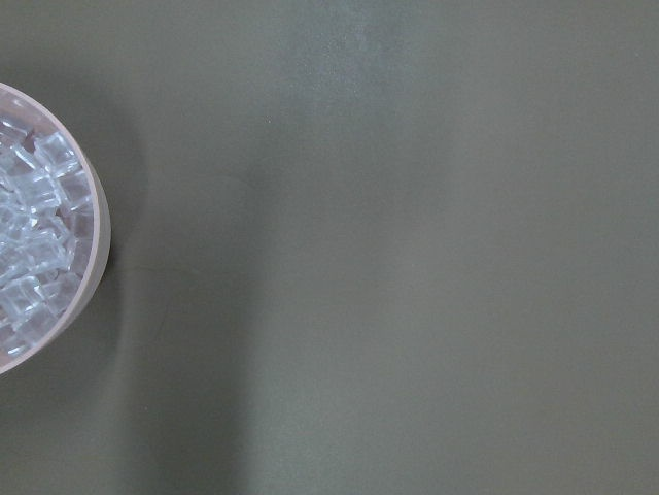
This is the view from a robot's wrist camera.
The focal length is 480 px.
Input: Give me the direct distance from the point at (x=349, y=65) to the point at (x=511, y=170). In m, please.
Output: 0.170 meters
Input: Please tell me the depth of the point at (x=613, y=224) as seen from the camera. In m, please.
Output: It's 0.423 meters away.
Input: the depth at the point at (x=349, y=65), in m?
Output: I'd estimate 0.418 meters.
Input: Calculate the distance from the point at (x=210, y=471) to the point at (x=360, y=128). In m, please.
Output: Close to 0.312 meters.
